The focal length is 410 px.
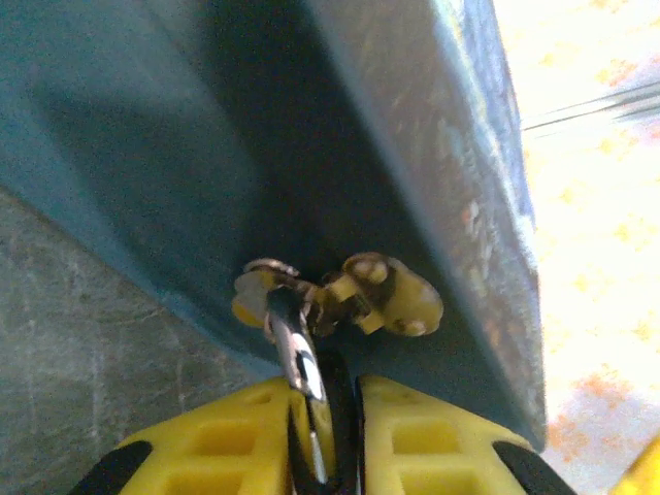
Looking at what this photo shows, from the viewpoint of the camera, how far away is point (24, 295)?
3.02 inches

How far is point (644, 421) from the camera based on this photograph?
0.519m

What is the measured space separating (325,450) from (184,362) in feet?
0.170

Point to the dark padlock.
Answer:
(297,351)

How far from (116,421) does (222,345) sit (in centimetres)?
3.2

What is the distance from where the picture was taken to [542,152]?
2.242 feet

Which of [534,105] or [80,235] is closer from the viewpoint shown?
[80,235]

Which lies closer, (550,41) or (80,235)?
(80,235)

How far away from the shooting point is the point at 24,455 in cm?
7.3

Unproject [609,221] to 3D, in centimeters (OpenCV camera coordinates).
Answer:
(42.7, -4.1, 60.1)

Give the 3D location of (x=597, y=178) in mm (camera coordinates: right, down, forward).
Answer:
(424, -108, 625)

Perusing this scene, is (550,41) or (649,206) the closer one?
(550,41)

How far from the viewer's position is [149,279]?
0.093 metres

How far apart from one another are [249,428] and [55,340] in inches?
1.76

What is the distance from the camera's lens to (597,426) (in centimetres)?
54.2

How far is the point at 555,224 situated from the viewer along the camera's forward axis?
643 millimetres

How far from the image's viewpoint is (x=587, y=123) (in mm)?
641

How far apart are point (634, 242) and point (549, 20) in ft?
1.087
